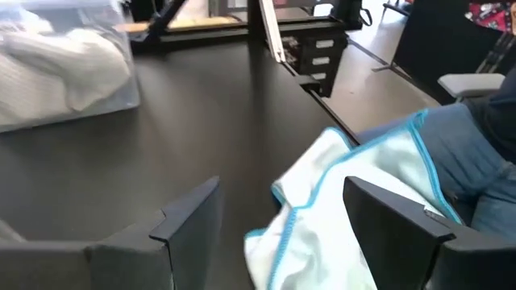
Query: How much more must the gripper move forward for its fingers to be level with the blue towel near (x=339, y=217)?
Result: 3.6 in ahead.
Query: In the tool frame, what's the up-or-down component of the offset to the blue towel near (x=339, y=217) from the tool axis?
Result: The blue towel near (x=339, y=217) is 3.0 in down.
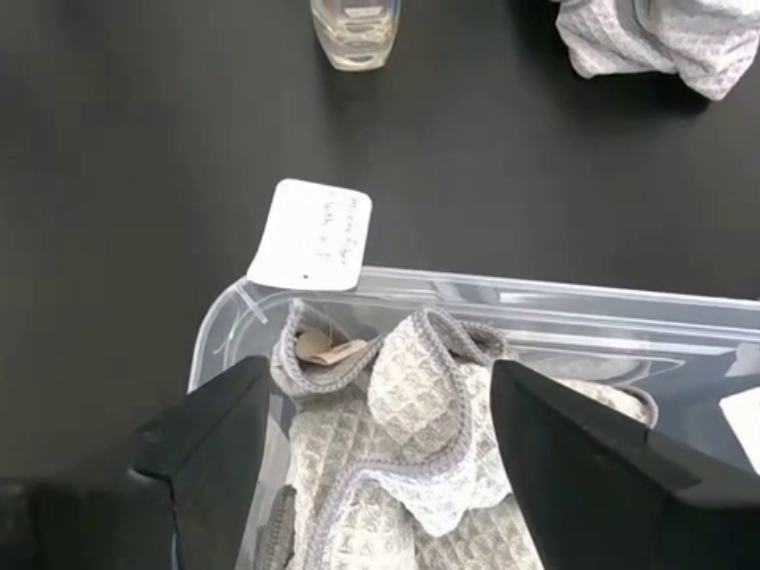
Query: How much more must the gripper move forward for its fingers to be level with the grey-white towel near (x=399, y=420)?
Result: 1.2 in ahead.
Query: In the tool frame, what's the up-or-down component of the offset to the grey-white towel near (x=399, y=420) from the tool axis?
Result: The grey-white towel near (x=399, y=420) is 1.3 in down.
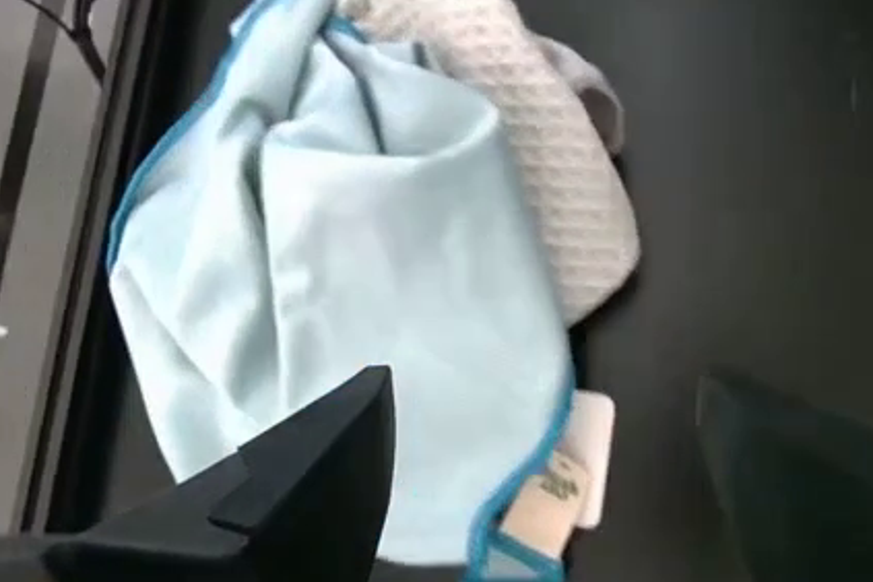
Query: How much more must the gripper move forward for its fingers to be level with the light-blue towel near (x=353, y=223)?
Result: 4.2 in ahead.
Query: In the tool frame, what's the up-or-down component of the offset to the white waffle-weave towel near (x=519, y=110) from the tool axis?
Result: The white waffle-weave towel near (x=519, y=110) is 1.4 in up.
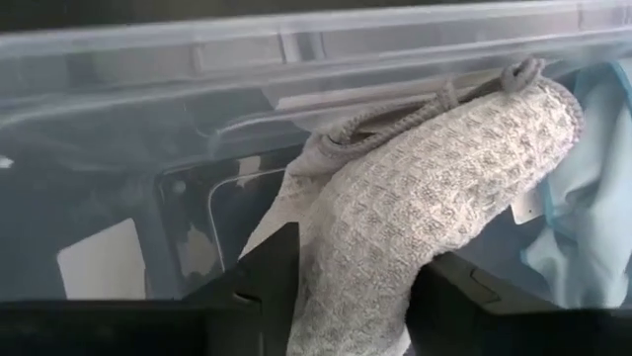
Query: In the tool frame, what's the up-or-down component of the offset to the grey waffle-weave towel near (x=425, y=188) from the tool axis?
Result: The grey waffle-weave towel near (x=425, y=188) is 1.0 in up.
